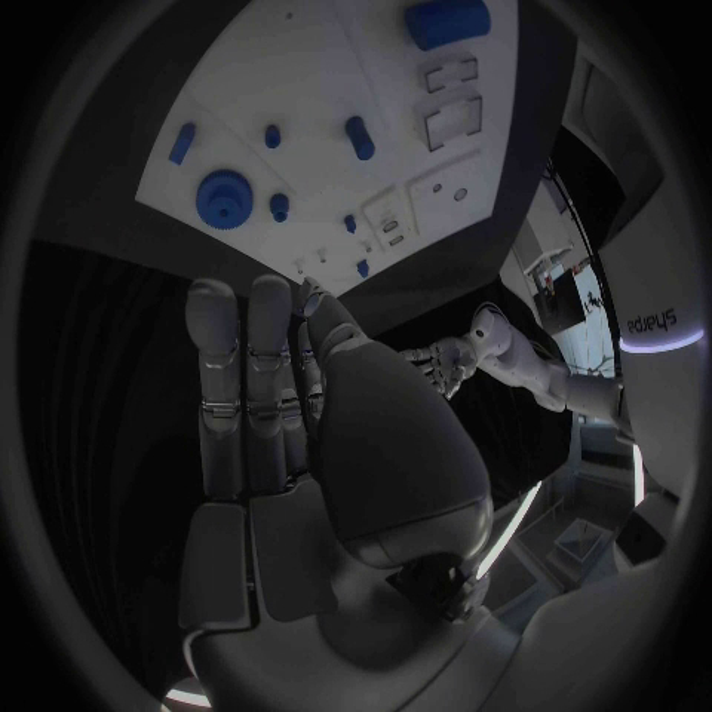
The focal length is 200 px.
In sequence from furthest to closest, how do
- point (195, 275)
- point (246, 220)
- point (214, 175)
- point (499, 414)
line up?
point (499, 414) > point (195, 275) > point (246, 220) > point (214, 175)

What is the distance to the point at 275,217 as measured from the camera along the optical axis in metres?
0.197

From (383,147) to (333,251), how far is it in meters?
0.162

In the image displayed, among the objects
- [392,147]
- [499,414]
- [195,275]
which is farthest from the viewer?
[499,414]

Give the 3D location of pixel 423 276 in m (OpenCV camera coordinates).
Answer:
(0.188, -0.164, 0.486)

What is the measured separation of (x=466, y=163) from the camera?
19.2cm

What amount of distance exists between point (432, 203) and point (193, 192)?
31.5 cm

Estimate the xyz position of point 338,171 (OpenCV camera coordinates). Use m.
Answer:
(-0.013, -0.155, 0.176)

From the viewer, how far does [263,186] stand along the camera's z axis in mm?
174

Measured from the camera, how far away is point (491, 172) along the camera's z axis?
207 millimetres

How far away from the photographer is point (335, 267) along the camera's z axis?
1.168ft

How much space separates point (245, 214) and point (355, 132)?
13.6 centimetres

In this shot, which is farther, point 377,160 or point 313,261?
point 313,261

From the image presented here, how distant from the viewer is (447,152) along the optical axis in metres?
0.182

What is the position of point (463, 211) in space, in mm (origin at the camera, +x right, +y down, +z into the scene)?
(195, -201, 280)

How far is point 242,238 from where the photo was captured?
0.224m

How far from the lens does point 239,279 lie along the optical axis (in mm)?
295

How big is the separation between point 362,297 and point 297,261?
229 millimetres

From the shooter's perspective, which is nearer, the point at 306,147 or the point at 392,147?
the point at 306,147

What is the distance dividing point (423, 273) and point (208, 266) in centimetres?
46.4

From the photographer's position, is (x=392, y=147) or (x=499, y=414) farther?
(x=499, y=414)

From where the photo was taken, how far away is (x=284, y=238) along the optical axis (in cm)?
25.3

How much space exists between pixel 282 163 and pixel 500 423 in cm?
132.4
